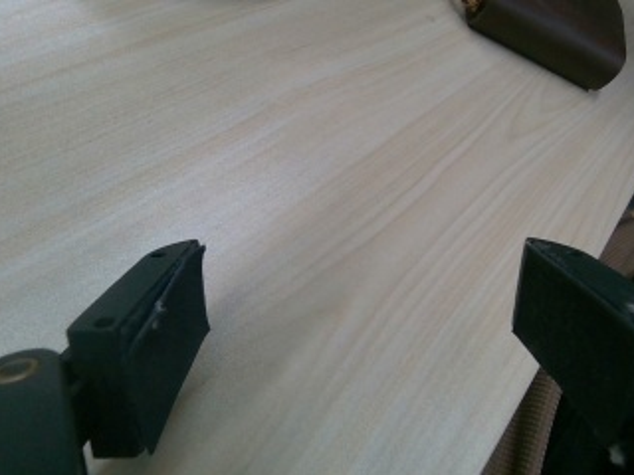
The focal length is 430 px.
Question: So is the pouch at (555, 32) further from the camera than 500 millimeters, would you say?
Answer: no

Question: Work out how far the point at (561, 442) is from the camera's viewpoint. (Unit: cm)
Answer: 22.0 centimeters

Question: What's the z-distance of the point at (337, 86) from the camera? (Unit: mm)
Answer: 188 millimeters

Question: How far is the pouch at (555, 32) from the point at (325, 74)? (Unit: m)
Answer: 0.153 meters

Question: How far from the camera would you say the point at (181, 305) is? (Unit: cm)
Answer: 8.5 centimeters

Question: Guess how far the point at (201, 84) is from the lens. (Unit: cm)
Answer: 16.2 centimeters

